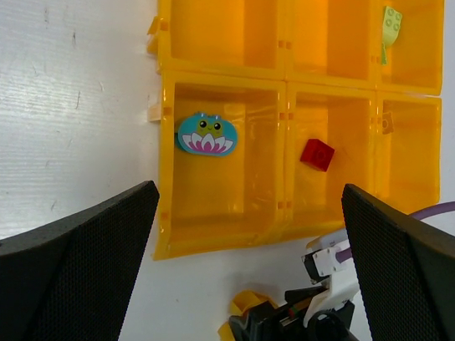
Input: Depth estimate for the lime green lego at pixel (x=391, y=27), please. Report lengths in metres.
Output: The camera is 0.457 m from the lime green lego at pixel (x=391, y=27).
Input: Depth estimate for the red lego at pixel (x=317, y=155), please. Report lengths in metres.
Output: The camera is 0.407 m from the red lego at pixel (x=317, y=155).
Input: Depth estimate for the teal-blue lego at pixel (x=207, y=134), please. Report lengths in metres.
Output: The camera is 0.331 m from the teal-blue lego at pixel (x=207, y=134).
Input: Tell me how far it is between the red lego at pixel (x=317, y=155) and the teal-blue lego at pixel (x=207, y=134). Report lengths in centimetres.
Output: They're about 14.8 cm apart.
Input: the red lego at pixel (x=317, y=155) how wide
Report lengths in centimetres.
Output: It measures about 3.8 cm.
